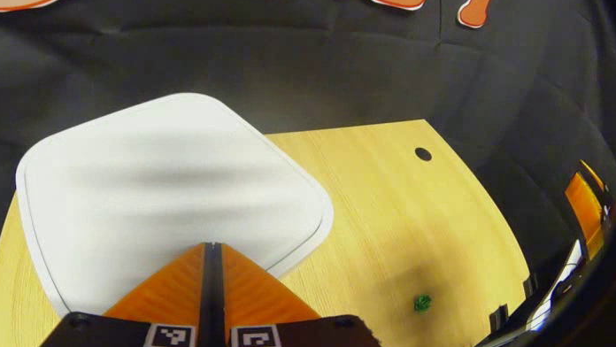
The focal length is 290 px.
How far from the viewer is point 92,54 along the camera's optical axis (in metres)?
0.285

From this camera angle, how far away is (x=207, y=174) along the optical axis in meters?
0.216

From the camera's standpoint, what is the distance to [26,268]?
27.7 cm

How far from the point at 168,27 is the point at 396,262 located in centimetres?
61.7

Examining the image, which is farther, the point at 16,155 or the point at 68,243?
the point at 16,155

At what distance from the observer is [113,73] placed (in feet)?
1.093

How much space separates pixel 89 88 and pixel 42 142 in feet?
0.795

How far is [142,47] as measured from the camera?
314mm

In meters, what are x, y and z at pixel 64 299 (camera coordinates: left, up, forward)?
(0.131, -0.096, 0.108)

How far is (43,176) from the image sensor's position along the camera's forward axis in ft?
0.507

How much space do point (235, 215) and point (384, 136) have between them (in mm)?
682

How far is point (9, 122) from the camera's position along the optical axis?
0.987ft

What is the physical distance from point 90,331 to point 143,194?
0.152 metres

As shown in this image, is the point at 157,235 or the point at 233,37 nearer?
the point at 157,235

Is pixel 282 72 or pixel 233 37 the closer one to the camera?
pixel 233 37

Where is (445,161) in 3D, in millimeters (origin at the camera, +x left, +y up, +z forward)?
(-432, 23, 805)

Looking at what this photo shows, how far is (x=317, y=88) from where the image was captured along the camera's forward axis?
55.9cm
